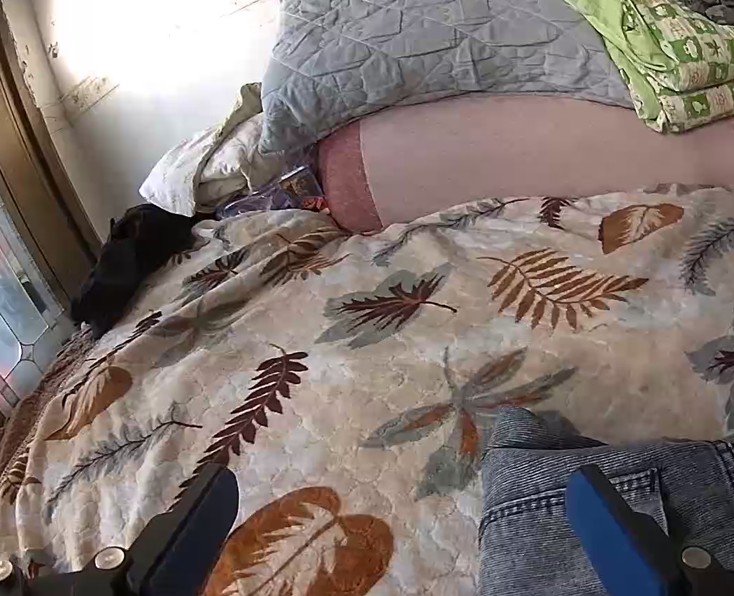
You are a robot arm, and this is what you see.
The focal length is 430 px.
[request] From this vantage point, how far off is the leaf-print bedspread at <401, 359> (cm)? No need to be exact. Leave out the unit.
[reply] 39
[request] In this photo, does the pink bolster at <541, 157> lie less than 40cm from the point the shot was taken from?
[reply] No.
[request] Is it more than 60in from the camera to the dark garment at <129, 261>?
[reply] No.
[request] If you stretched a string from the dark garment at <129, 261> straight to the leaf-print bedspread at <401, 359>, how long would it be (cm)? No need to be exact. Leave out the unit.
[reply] 62
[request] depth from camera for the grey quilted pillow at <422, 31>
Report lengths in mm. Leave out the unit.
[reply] 560
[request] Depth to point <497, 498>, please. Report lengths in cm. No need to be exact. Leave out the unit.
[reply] 20
